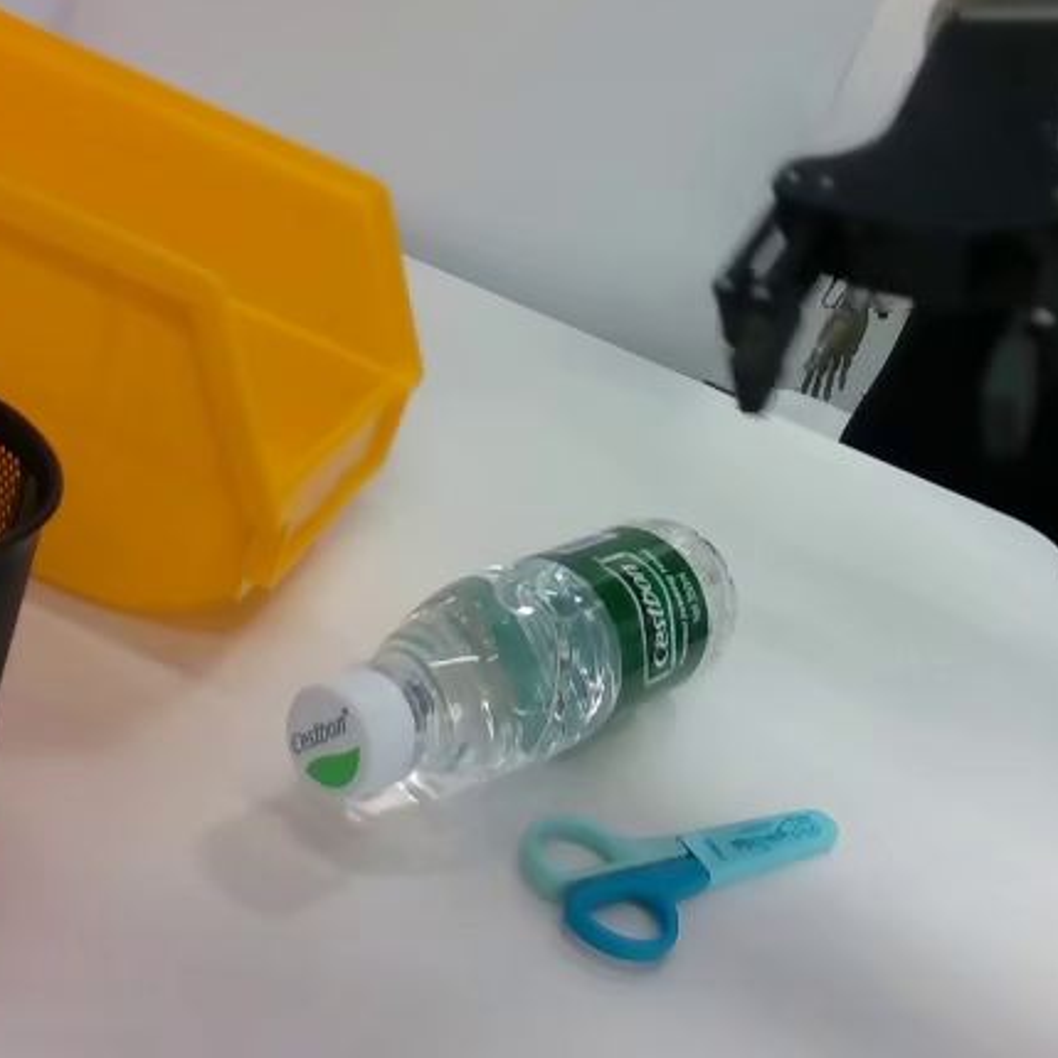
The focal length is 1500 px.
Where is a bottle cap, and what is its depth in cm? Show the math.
Pixel: (353, 723)
Opposite edges: (289, 734), (415, 734)
Size in the image = 415 − 289 = 126 px
Actual size ≈ 3.2 cm
Distance from the camera = focal length × actual size ÷ size in the image = 1500 × 3.2 ÷ 126 = 38.1 cm
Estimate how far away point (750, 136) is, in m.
0.83
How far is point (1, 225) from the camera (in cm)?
39.8
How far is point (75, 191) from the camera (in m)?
0.53
